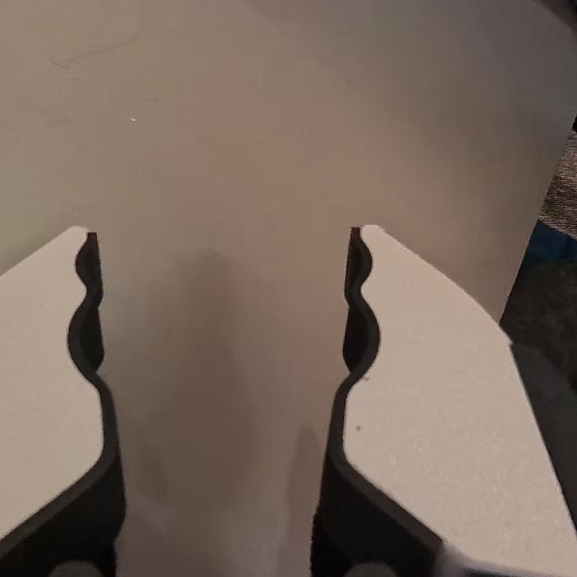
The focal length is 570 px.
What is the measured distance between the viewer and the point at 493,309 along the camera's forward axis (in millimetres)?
256

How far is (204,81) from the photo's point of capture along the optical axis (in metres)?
0.245

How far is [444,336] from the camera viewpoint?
0.314 feet

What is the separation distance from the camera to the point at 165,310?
20.0 cm

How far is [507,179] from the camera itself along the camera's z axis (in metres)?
0.291
